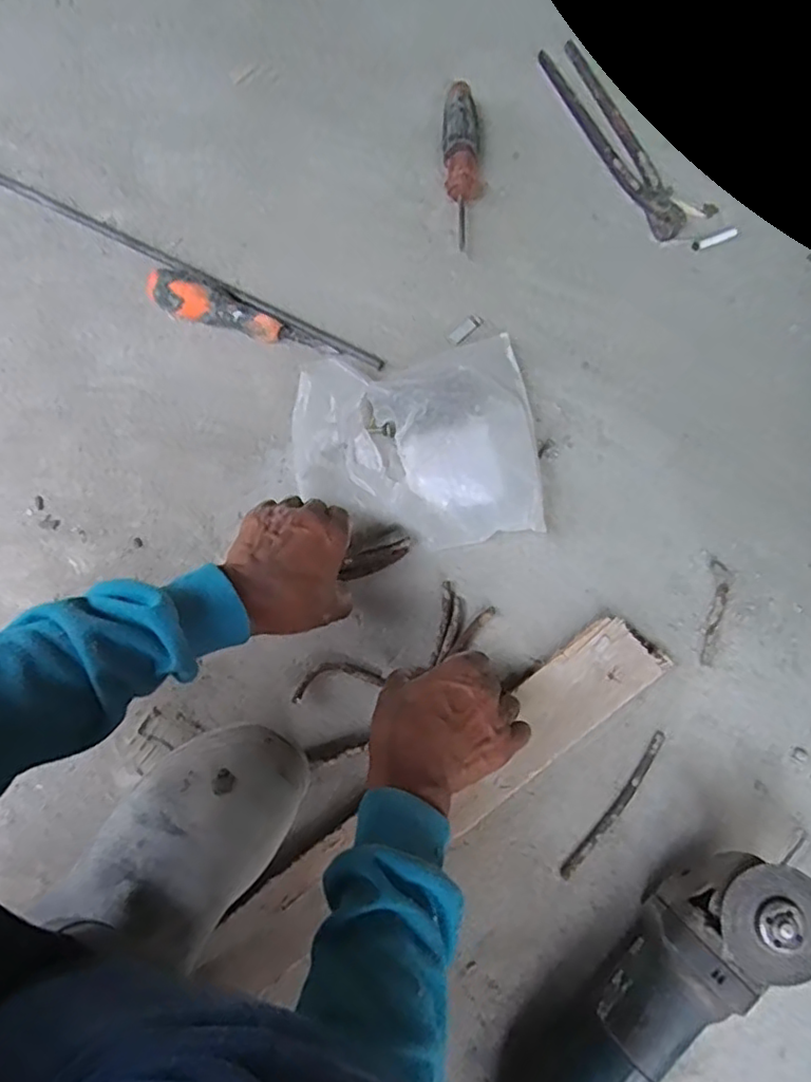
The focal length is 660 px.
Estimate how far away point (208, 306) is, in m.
0.541
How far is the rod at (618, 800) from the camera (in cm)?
50.1
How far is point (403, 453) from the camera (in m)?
0.520
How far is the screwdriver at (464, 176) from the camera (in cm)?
57.9
